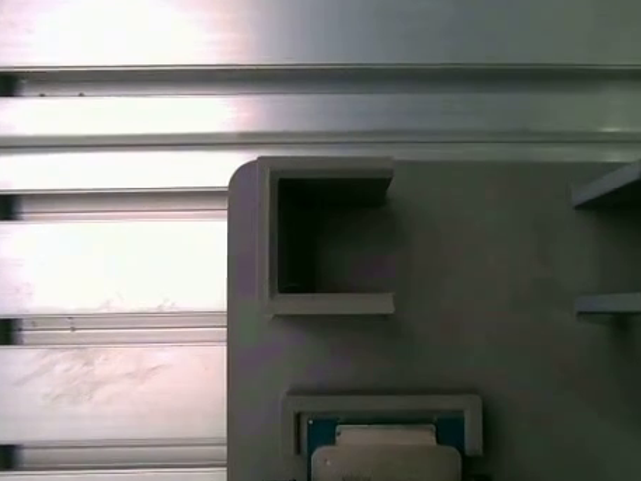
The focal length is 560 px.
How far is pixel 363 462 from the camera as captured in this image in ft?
0.494

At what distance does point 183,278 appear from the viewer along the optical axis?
0.589 feet

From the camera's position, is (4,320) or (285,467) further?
(4,320)

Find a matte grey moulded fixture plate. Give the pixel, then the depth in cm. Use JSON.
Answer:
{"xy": [533, 363], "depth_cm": 16.7}

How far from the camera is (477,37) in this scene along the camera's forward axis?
186 mm

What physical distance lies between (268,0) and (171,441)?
146mm

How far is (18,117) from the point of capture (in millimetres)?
188

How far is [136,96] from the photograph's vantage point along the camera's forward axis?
18.8 centimetres

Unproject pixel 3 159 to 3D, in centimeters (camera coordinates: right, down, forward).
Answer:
(-10.2, -2.6, 18.6)

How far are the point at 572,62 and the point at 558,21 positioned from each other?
1.4 cm

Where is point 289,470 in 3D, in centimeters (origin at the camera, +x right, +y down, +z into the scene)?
(-0.9, 6.7, 15.9)

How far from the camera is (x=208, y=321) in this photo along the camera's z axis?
178 millimetres

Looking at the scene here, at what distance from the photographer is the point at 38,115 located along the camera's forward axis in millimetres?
187

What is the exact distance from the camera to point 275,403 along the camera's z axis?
0.549 ft

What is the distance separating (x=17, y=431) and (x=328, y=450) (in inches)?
3.98

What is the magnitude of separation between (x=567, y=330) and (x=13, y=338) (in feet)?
0.581

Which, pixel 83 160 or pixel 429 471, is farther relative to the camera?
pixel 83 160
